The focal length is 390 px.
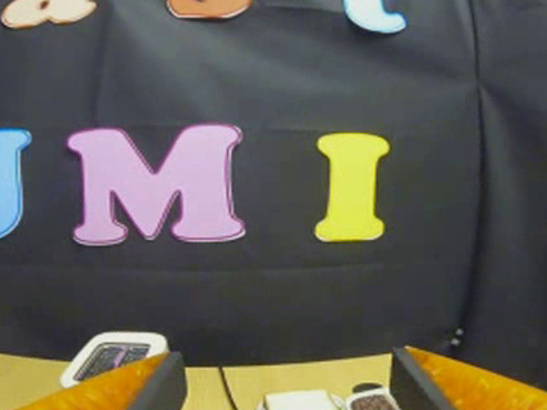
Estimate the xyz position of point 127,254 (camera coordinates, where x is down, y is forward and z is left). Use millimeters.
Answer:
(118, 791, 314)

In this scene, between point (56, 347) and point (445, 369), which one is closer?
point (445, 369)

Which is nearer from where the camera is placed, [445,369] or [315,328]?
[445,369]

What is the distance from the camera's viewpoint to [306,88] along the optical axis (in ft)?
2.617

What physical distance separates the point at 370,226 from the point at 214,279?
37.0cm

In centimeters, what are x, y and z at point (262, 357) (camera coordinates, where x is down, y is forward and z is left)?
(41.0, 86.4, 2.7)

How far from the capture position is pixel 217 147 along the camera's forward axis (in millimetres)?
789

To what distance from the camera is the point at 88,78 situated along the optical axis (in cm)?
71.4

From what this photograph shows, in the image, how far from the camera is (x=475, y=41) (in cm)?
84.4

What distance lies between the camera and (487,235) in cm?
89.2

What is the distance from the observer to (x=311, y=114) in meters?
0.806

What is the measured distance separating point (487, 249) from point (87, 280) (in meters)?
0.976

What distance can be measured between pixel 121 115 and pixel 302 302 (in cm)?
61.1

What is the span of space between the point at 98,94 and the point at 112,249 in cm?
37.8

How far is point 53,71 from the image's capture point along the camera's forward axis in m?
0.721

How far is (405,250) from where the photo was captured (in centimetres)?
88.6

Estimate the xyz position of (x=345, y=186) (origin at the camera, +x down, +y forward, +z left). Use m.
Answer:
(-0.047, 0.839, -0.154)

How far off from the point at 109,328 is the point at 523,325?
3.349ft

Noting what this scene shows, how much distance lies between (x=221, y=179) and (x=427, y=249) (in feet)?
1.715

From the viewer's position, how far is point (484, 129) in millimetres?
869

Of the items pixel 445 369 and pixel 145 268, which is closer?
pixel 445 369
